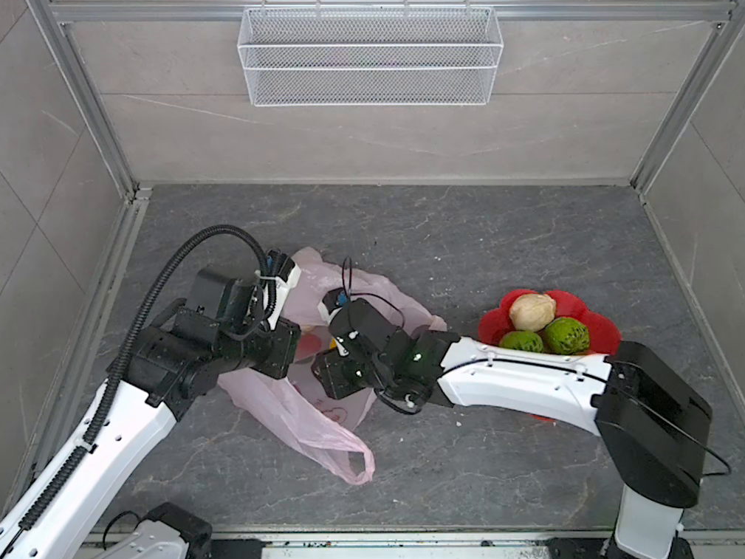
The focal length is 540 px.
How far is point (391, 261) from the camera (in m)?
1.097
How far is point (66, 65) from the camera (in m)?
0.992
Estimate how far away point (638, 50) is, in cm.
103.9
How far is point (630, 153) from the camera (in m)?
1.209
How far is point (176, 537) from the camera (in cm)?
63.4
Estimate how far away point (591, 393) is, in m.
0.485
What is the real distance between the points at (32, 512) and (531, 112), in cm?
104.2
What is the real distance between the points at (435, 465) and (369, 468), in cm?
23.7
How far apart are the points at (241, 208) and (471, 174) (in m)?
0.538
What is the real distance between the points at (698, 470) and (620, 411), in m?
0.091
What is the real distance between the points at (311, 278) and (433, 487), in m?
0.370
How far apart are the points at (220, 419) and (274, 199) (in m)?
0.500
